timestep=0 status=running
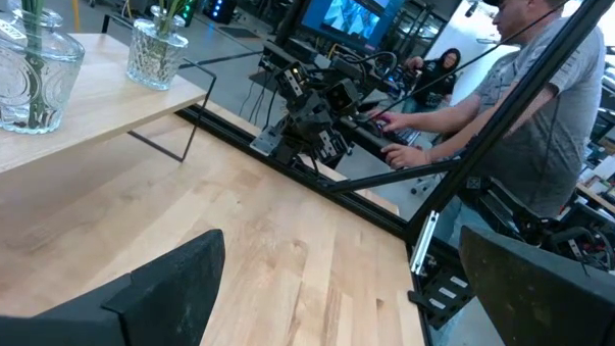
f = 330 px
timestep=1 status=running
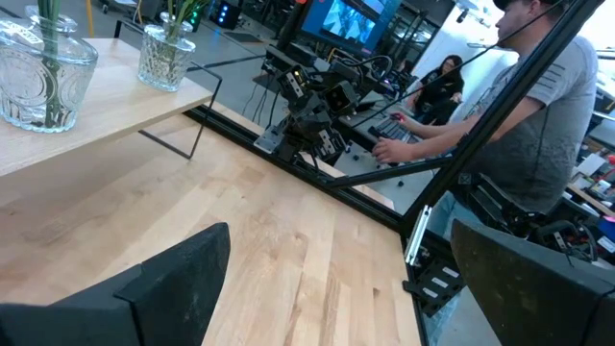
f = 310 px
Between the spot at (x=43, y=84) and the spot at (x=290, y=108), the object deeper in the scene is the spot at (x=290, y=108).
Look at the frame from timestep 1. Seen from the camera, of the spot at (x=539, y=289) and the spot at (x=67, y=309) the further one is the spot at (x=539, y=289).
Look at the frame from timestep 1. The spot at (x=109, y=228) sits 40.8 centimetres from the camera.
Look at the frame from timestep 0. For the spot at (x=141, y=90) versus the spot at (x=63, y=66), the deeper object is the spot at (x=141, y=90).
